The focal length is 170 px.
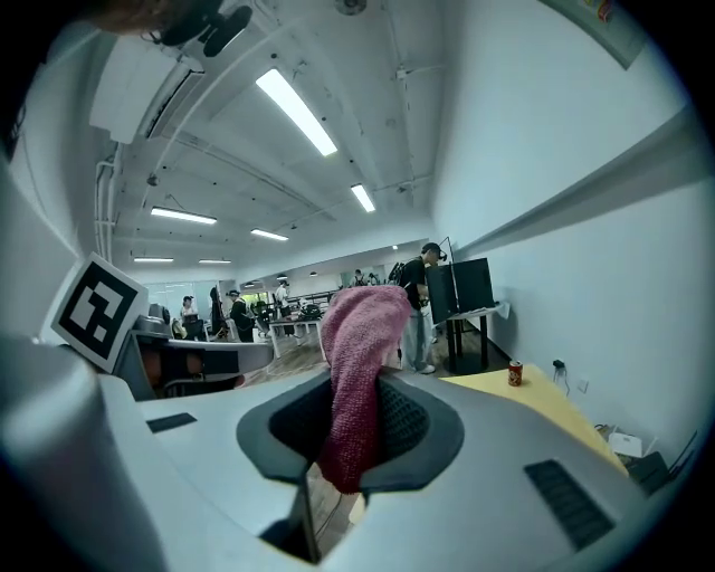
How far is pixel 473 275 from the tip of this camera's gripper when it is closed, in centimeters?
175.0

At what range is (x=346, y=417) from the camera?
3.07 inches

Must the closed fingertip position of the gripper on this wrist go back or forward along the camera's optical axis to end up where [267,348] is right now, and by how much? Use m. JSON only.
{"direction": "forward", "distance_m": 0.054}

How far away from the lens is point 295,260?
543.2cm

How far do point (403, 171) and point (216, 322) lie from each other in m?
5.173

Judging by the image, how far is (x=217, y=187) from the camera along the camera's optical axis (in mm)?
2511

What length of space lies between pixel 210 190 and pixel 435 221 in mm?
5109

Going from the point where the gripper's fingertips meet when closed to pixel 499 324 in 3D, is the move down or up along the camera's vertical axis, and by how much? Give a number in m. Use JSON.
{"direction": "down", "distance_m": 0.462}

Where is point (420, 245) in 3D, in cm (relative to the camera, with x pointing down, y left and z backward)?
(-111.0, -190.7, -477.3)

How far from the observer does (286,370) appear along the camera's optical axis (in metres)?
2.464

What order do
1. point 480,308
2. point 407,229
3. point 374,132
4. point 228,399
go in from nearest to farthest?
point 228,399 < point 480,308 < point 374,132 < point 407,229

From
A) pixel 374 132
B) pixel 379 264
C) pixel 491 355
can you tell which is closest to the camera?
pixel 491 355

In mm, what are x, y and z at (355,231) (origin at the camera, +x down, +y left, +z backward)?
(-1558, 19, -5050)

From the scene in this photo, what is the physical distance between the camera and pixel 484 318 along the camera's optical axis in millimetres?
1620

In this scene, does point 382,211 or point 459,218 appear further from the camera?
point 382,211

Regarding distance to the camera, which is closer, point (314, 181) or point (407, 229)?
point (314, 181)

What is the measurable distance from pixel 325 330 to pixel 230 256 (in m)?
7.272

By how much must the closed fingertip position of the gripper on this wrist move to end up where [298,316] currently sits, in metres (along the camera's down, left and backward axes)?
(0.550, 1.006, -2.746)

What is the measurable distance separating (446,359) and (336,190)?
3.926 meters

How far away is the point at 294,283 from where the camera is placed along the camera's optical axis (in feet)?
18.349

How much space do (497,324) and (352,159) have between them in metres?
3.446

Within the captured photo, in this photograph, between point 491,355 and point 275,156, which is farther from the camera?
point 275,156

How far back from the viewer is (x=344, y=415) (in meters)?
0.079

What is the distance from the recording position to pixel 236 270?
18.377ft

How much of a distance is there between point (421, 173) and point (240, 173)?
3.453 metres

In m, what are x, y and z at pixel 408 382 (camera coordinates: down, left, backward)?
(0.053, -0.027, -0.079)

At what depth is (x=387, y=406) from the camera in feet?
0.260
